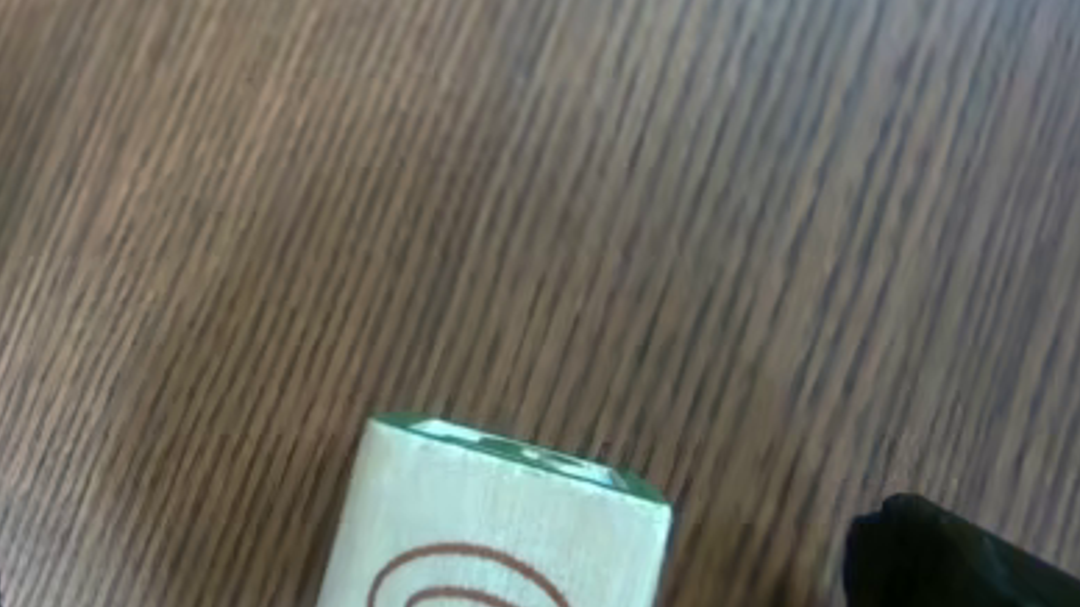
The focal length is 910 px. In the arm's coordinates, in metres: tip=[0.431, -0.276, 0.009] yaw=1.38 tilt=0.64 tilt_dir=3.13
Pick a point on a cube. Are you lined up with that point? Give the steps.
Cube: at (494, 572)
Spot straight below the gripper: (427, 544)
Error right in the image: about 0.007 m
Error up in the image: about -0.002 m
Image right, in the arm's axes = (cos(yaw), sin(yaw)) = (cos(1.38), sin(1.38)) = (0.190, 0.982)
Image up, in the arm's axes = (-sin(yaw), cos(yaw)) = (-0.982, 0.190)
Move = error right * image right + error up * image up = 0.007 * (0.190, 0.982) + (-0.002) * (-0.982, 0.190) = (0.003, 0.006) m
New position = tip + move = (0.431, -0.276) + (0.003, 0.006) = (0.434, -0.270) m
Distance to move = sqrt(0.003^2 + 0.006^2) = 0.007 m
Lined up (within 0.02 m)? 0.007 < 0.02, so yes
